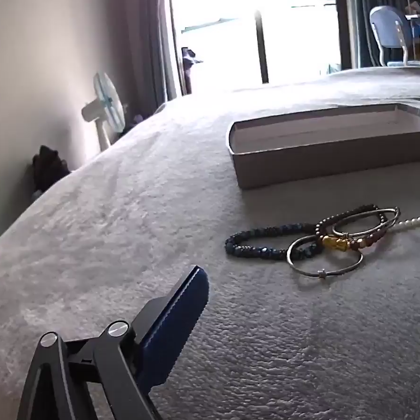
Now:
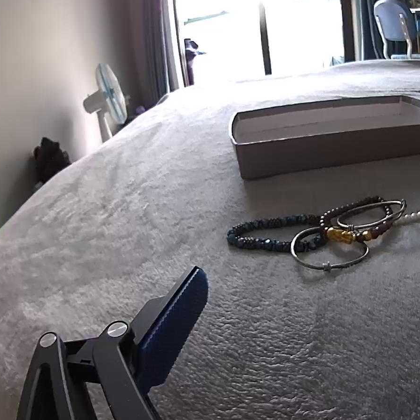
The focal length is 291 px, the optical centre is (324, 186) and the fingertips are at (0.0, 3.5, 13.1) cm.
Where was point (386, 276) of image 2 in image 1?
[380, 283]
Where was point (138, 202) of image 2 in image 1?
[137, 211]
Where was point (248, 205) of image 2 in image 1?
[245, 214]
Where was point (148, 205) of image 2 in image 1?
[147, 214]
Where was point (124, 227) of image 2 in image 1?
[123, 235]
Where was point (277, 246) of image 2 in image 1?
[273, 254]
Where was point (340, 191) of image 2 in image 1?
[335, 200]
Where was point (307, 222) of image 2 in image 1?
[303, 230]
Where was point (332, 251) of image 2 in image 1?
[327, 259]
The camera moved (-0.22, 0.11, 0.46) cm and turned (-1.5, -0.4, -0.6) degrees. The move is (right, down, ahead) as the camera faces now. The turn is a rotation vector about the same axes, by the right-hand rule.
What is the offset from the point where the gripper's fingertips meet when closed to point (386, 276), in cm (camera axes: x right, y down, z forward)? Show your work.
Same point in image 1: (380, 283)
Lens distortion: small
Corrected for the turn = (380, 283) rotated by (1.5, 0.4, 0.6) degrees = (381, 275)
Parallax in x = 381 - 386 = -5 px, too small to triangulate
Depth by eye ~ 14.5 cm
Right of the camera ~ 3.2 cm
Down from the camera ~ 4.8 cm
Offset = (right, down, depth) - fingertips = (3.2, 4.8, 14.5) - (0.0, 3.5, 13.1) = (3.2, 1.3, 1.4) cm
Is that point where the fingertips would close? maybe
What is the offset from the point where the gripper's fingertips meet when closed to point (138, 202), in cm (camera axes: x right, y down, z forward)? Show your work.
Same point in image 1: (137, 211)
Lens distortion: too large to triangulate
Depth by eye ~ 25.1 cm
Right of the camera ~ -19.0 cm
Down from the camera ~ 1.7 cm
Offset = (right, down, depth) - fingertips = (-19.0, 1.7, 25.1) - (0.0, 3.5, 13.1) = (-19.0, -1.8, 12.0) cm
Is that point where the fingertips would close? no
